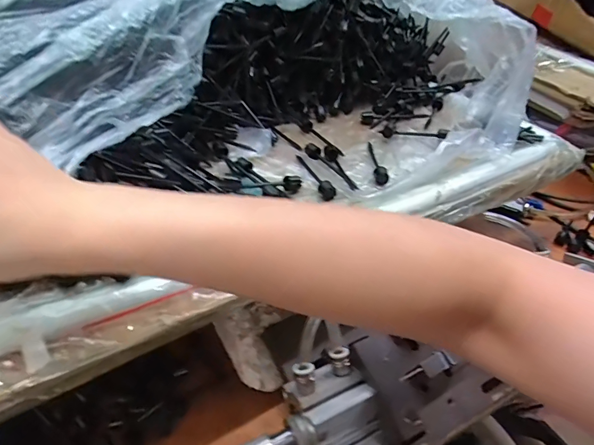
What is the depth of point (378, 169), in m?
0.434
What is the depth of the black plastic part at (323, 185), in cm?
41.3
